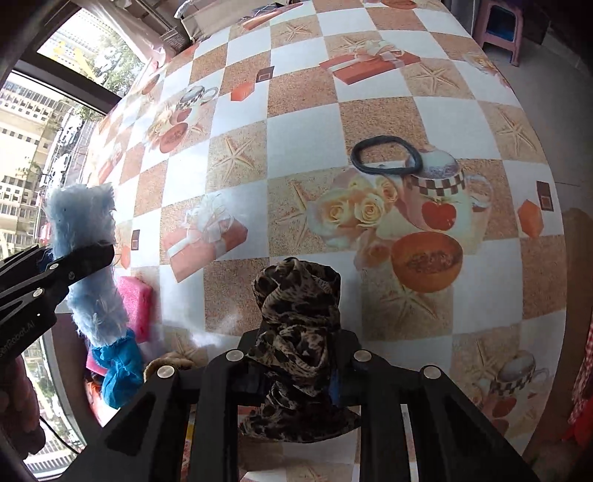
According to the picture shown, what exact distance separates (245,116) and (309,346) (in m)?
0.21

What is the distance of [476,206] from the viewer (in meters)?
0.12

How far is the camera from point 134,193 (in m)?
0.24

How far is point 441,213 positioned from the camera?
13.4cm

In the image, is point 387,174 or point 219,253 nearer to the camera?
point 387,174

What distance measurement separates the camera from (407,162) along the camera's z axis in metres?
0.14

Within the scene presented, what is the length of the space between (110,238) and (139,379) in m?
0.14

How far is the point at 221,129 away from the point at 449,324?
0.860 ft

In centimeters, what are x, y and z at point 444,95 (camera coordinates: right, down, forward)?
(12.7, -13.7, 13.3)

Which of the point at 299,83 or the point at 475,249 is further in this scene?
the point at 299,83

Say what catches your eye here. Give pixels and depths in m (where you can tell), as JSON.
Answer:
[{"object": "black hair band", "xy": [386, 159]}, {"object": "pink sponge-like block", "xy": [137, 304], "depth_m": 0.194}, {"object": "patterned tablecloth", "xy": [297, 122], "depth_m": 0.173}, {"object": "bright blue cloth", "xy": [119, 371], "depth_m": 0.146}, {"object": "leopard-print cloth", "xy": [300, 319]}]

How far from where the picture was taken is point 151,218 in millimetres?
221

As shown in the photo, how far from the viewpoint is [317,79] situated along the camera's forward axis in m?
0.17

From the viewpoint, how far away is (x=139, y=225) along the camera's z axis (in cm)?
22.8

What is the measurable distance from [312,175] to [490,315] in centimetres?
16.9

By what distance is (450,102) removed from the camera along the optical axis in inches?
5.18

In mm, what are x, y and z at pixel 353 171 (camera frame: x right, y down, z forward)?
(39, -60, 156)
